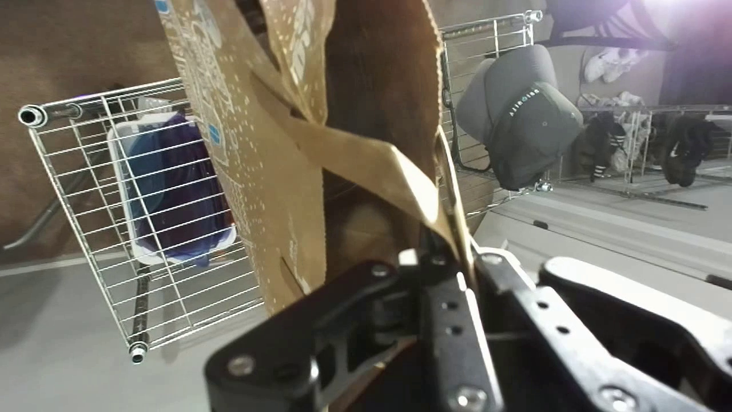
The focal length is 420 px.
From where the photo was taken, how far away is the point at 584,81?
241.0cm

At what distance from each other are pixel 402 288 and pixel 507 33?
2.963ft

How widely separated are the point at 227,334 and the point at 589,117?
2226mm

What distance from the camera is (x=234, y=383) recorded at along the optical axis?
0.276 ft

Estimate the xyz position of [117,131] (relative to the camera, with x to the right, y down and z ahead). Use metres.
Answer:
(-0.459, -0.137, 0.766)

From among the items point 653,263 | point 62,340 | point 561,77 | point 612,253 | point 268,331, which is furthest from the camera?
point 561,77

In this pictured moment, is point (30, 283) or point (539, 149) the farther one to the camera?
point (30, 283)

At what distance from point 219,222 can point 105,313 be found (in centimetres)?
49.6

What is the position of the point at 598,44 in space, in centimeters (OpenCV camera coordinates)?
(89.8, -63.6, 164.0)

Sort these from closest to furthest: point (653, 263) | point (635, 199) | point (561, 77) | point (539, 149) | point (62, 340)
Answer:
point (539, 149) < point (62, 340) < point (653, 263) < point (635, 199) < point (561, 77)

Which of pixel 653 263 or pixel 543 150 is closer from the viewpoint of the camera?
pixel 543 150

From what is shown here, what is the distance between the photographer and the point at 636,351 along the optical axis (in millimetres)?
108

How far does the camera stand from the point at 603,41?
5.296 feet

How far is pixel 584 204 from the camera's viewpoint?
2042mm

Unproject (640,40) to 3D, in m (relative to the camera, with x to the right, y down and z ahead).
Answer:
(0.995, -0.608, 1.535)

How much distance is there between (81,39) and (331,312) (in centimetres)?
164.6

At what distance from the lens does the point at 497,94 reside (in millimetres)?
819

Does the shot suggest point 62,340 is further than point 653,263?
No

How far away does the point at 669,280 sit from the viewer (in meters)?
1.402

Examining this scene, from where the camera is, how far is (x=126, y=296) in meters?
1.161

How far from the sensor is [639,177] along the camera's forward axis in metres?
2.258

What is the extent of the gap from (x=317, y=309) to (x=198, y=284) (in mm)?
1218

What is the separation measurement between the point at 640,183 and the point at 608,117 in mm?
401
